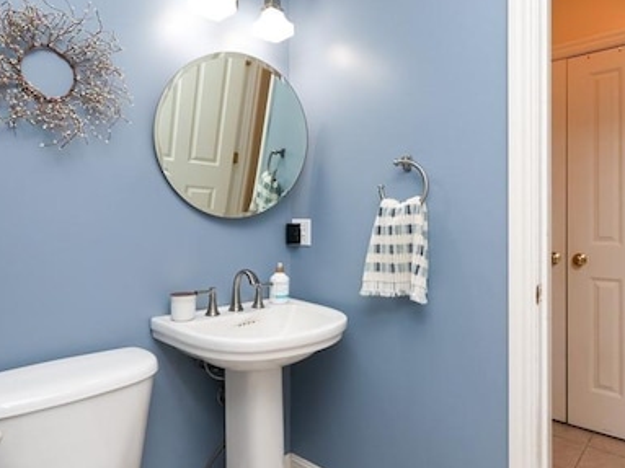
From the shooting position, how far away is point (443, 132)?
136 centimetres

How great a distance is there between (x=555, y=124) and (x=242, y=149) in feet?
5.95

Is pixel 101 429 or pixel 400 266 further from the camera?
pixel 400 266

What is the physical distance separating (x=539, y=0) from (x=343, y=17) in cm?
74

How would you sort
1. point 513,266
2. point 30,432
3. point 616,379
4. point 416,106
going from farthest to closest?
1. point 616,379
2. point 416,106
3. point 513,266
4. point 30,432

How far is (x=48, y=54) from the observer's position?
122cm

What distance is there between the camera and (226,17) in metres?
1.53

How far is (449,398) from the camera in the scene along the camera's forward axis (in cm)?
136

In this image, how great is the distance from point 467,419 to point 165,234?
118cm

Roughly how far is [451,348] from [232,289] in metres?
0.84

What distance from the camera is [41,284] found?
1234 mm

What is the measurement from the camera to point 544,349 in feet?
3.90

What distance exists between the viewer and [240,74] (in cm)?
166

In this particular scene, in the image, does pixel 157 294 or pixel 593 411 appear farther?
pixel 593 411

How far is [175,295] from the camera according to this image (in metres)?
1.45

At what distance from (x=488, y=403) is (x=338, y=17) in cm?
150

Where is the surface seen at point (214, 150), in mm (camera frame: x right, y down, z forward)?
(-366, -315, 1607)

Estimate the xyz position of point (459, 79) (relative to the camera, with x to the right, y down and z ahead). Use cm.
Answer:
(47, -49, 131)

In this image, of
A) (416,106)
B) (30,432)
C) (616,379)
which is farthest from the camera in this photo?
(616,379)

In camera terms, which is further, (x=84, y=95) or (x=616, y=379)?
(x=616, y=379)

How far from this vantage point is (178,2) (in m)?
1.50

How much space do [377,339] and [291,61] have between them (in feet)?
4.06

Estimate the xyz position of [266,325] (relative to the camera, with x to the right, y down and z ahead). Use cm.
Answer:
(-16, 33, 155)
